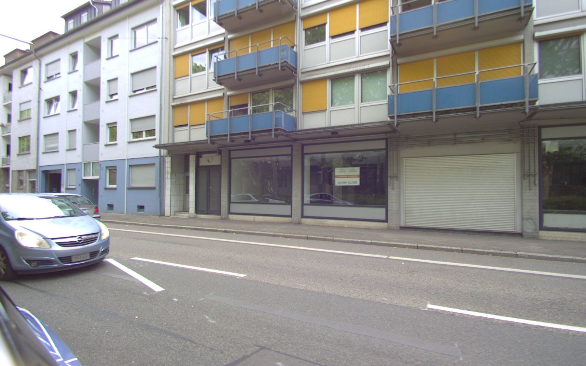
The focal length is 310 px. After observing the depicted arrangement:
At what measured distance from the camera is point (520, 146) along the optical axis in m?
9.59

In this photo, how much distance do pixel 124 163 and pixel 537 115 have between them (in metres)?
20.1

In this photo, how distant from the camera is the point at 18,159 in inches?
1019

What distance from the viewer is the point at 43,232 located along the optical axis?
17.7 feet

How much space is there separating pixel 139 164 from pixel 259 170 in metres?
7.31

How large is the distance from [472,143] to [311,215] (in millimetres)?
6323

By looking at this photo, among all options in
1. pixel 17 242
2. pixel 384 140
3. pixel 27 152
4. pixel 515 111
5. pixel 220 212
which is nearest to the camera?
pixel 17 242

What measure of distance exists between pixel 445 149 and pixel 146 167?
1572cm

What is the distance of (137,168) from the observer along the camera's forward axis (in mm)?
18334

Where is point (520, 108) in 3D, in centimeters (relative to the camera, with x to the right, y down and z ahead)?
(620, -196, 841)

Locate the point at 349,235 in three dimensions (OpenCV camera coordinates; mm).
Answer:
(1919, 1723, 10398)

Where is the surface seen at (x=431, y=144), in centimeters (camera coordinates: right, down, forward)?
(479, -131, 1067)

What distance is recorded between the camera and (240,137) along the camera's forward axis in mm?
12776

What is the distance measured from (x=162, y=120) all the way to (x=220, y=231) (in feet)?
28.2

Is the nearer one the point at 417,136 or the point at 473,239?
the point at 473,239

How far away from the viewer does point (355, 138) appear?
12.0 meters

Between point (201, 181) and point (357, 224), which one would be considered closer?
point (357, 224)

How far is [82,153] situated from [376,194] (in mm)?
22108

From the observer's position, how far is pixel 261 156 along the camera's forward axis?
14029mm

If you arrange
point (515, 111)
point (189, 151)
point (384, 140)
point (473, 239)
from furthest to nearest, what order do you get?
point (189, 151), point (384, 140), point (473, 239), point (515, 111)

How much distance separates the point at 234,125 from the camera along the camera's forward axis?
42.5ft

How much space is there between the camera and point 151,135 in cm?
2064

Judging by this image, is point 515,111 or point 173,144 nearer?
point 515,111
